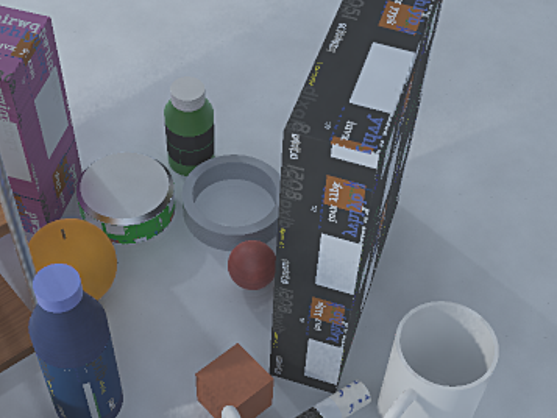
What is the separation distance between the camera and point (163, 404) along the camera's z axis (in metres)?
0.730

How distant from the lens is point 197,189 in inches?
33.85

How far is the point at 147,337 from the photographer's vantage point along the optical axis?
2.522 feet

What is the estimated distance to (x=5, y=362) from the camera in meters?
0.739

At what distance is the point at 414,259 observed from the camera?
2.725 feet

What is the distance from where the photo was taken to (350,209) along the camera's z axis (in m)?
0.565
